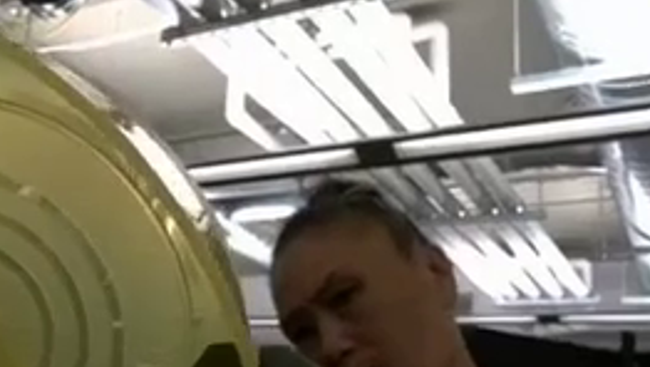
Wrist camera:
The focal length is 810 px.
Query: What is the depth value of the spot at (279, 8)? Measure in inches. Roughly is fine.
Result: 52 in
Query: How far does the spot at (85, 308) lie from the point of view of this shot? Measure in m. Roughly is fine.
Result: 0.13 m
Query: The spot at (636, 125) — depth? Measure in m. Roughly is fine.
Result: 1.22 m
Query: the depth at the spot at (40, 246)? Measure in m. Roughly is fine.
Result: 0.13 m
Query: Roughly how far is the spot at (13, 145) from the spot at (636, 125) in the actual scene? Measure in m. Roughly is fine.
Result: 1.20 m
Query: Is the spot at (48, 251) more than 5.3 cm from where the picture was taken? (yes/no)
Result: yes
